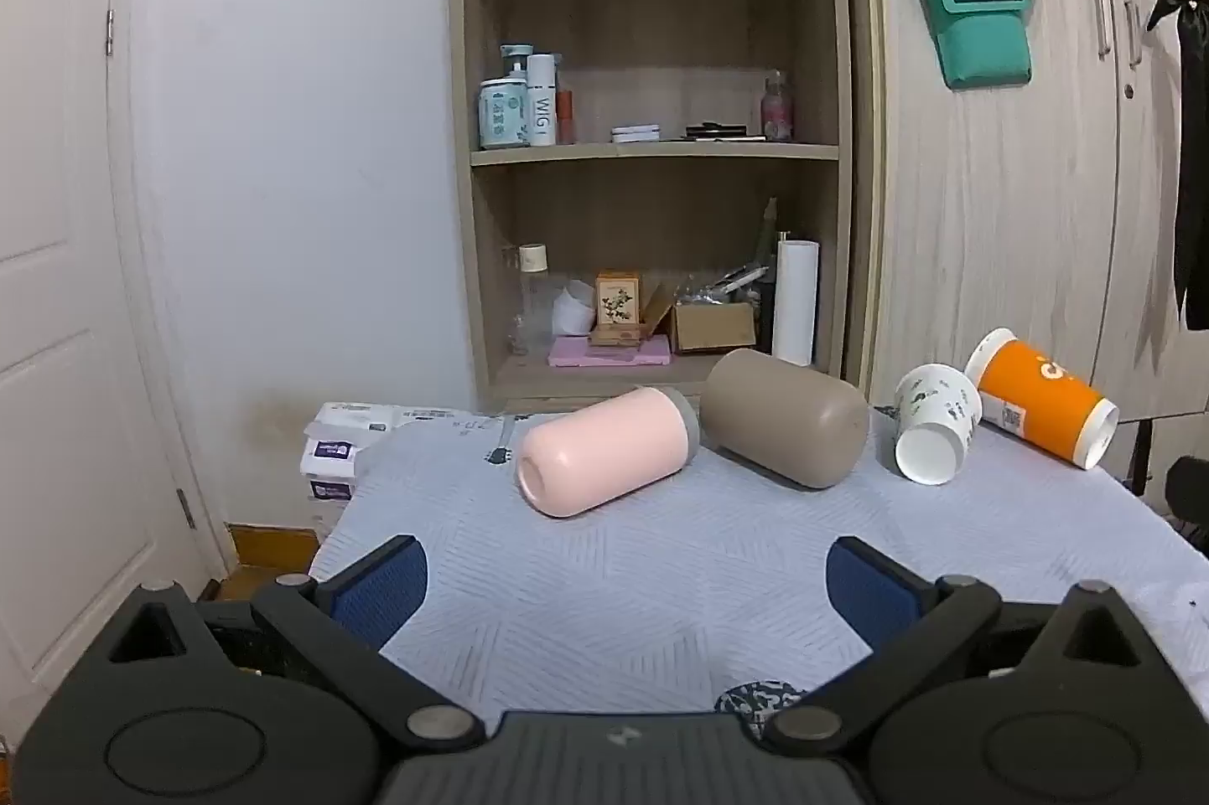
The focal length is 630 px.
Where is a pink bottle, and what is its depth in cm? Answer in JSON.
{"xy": [633, 440], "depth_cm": 39.2}
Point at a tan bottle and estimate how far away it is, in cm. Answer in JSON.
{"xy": [796, 420], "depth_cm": 39.5}
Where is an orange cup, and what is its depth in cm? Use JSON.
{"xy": [1033, 398], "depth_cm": 43.5}
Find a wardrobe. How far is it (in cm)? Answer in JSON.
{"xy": [1024, 205], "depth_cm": 64.7}
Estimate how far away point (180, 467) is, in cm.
118.6
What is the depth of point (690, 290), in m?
0.983
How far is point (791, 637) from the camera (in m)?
0.283
